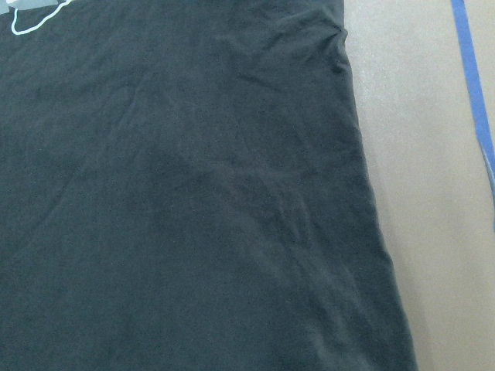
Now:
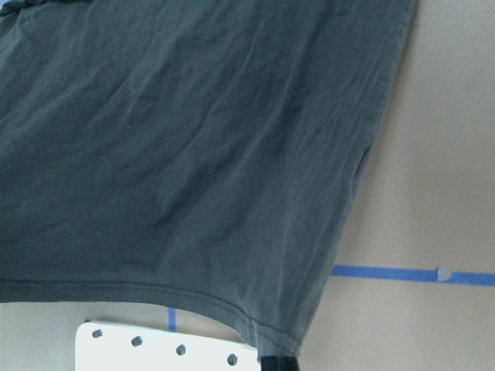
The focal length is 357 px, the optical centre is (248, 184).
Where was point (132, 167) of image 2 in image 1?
out of view
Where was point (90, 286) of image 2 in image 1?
out of view
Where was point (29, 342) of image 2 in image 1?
out of view
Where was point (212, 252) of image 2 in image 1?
out of view
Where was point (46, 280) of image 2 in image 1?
out of view
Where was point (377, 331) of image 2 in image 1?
out of view
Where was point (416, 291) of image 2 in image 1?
out of view
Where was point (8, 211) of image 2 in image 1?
out of view
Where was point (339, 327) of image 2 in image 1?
out of view
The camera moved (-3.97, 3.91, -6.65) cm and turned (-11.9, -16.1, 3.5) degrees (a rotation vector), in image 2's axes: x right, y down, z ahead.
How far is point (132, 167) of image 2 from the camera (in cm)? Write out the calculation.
Match in image 1: out of view, so can't triangulate
Depth ≈ 38.8 cm
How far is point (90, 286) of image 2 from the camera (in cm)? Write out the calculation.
Match in image 1: out of view, so can't triangulate
Depth ≈ 37.5 cm
